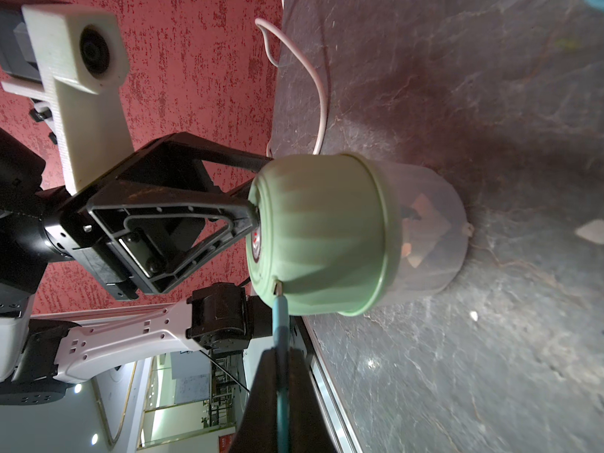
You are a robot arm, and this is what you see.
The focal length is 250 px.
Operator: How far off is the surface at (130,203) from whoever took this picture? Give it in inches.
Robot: 4.7
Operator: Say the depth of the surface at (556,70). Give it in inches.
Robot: 4.4
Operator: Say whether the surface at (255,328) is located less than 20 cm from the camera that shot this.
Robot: no
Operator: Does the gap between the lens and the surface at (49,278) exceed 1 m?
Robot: no
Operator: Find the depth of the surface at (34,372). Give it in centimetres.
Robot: 31.9
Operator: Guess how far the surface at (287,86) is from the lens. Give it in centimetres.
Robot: 44.0
